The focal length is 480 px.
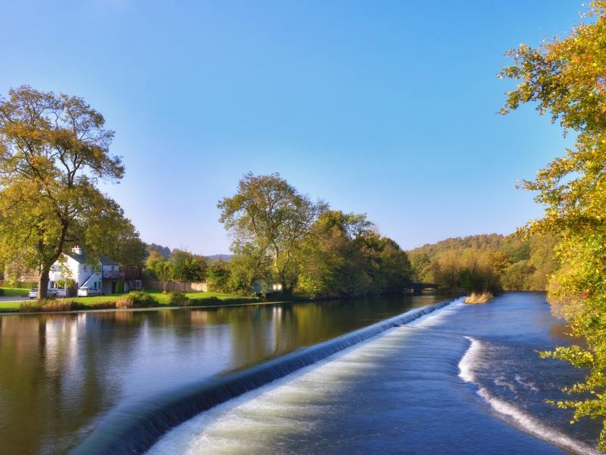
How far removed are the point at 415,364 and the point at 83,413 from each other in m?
11.0

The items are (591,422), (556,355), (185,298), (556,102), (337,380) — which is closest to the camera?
(556,355)

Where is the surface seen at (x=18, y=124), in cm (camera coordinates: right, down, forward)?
(-1910, -689, 3206)

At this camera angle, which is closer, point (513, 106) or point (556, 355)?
point (556, 355)

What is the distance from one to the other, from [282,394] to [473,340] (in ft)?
47.2

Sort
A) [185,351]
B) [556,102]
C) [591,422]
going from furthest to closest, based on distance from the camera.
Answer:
[185,351] → [591,422] → [556,102]

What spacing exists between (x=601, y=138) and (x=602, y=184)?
249 centimetres

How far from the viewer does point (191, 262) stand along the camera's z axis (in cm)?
5903

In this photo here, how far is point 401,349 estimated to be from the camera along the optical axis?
20109 millimetres

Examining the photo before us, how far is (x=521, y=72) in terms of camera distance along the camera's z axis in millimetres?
9234

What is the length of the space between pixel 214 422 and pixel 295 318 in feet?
77.9

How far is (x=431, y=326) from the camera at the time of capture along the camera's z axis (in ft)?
98.1

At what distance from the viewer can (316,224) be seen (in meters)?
65.1

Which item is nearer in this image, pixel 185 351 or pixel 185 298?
pixel 185 351

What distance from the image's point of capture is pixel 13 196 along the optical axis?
31406 millimetres

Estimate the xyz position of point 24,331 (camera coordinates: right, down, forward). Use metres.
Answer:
(-13.34, 4.99, 22.89)

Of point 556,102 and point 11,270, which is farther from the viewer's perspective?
point 11,270

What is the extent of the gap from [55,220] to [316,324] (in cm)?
1953

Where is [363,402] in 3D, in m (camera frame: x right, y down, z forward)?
(1.53, 4.39, 12.00)

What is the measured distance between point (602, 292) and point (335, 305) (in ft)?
149

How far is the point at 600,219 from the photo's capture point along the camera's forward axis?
20.6 feet

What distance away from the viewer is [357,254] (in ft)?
242

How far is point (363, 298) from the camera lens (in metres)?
70.2
